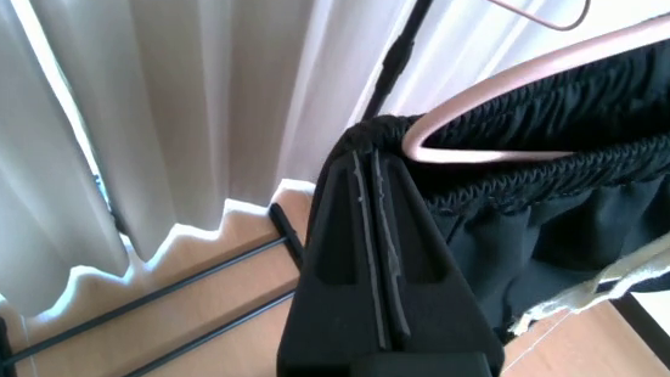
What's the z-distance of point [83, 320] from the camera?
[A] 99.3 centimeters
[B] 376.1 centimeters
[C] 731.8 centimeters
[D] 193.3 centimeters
[A] 99.3 centimeters

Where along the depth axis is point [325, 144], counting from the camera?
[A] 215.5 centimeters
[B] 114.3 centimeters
[B] 114.3 centimeters

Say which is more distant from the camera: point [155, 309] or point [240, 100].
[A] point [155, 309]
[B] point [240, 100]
[A] point [155, 309]

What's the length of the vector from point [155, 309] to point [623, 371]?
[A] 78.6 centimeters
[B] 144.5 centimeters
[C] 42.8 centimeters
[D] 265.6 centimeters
[B] 144.5 centimeters

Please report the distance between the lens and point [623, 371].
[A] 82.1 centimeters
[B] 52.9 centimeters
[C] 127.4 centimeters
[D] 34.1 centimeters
[C] 127.4 centimeters

